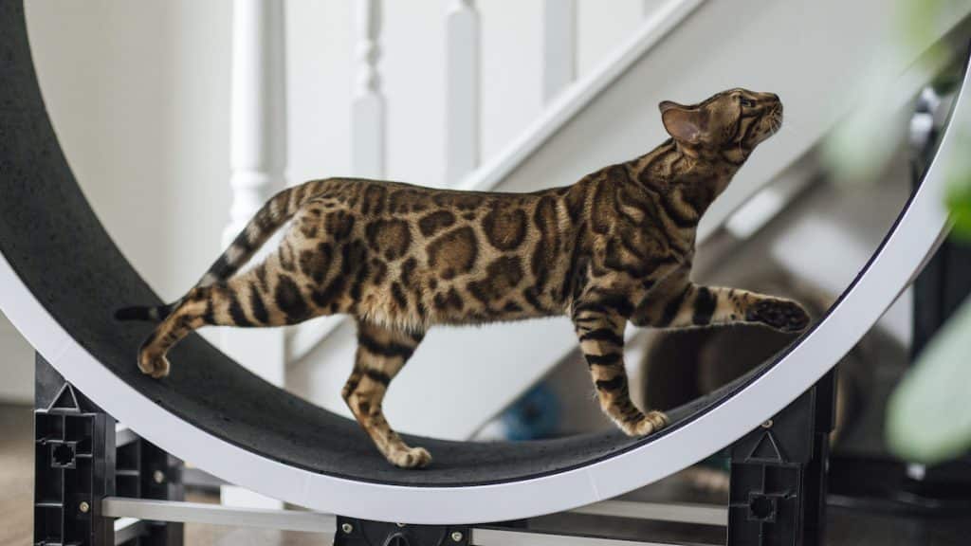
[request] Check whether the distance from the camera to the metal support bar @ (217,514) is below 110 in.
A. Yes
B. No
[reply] A.
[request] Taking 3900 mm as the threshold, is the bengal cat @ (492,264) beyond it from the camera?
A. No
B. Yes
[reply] A.
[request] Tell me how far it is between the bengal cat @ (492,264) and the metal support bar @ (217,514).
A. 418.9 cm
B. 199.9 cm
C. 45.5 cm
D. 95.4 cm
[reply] C.
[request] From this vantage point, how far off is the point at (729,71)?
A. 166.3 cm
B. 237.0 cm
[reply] B.
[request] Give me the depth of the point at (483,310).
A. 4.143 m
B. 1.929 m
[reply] B.
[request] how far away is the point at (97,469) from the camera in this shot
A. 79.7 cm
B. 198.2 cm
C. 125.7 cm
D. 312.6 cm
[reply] B.
